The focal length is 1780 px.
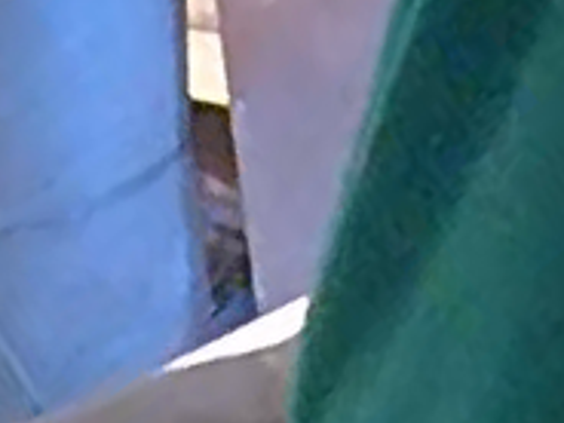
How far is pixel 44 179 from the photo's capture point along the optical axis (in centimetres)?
126.9

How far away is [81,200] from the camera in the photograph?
1.302 meters

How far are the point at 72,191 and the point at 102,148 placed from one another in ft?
0.128

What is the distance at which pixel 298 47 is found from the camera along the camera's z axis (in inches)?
50.83

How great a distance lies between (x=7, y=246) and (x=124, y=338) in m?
0.163

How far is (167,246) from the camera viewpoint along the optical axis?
140.3cm

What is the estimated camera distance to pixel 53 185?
1.278 meters

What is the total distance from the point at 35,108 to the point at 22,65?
3.2cm

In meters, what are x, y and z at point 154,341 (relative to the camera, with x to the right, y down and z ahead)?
(-0.101, 0.103, 1.413)

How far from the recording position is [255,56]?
128.9 centimetres

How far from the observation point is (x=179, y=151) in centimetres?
137.4

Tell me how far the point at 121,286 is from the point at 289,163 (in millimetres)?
166

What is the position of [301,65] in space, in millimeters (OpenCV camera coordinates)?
(15, -106, 1295)

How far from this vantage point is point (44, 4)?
1240 millimetres

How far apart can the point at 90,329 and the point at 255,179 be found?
0.563ft

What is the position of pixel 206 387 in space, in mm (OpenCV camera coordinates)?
(-24, 57, 573)

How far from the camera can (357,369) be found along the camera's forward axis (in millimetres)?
339
